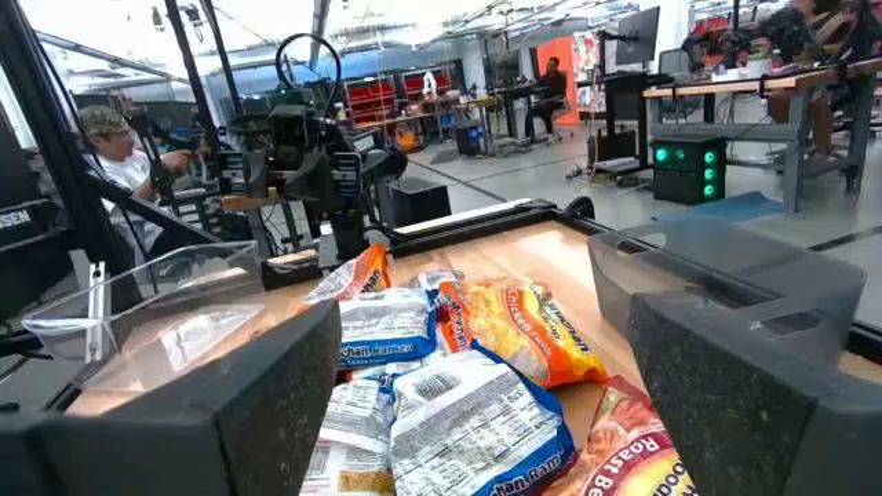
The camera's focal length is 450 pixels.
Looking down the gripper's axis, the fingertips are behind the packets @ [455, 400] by 156 mm.
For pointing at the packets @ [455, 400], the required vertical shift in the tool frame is down.
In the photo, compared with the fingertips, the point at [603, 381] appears lower.
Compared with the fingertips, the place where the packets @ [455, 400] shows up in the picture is lower.
